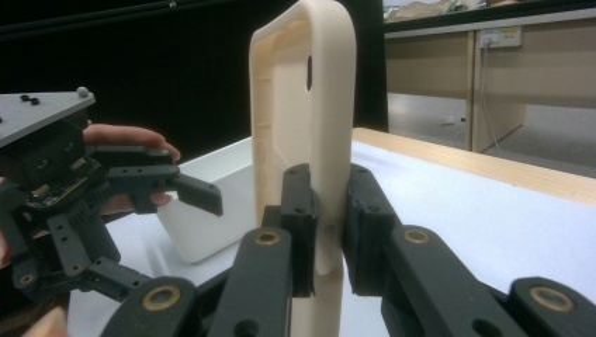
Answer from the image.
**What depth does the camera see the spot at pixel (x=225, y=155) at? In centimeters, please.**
roughly 44.9 centimeters

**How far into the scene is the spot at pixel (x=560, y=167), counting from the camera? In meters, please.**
roughly 1.475 meters

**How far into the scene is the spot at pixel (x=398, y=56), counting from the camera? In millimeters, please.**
roughly 1835 millimeters

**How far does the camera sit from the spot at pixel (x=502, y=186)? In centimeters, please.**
roughly 38.0 centimeters

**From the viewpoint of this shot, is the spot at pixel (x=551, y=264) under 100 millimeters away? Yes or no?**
no

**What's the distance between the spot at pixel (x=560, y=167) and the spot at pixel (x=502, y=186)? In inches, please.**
roughly 59.0 inches

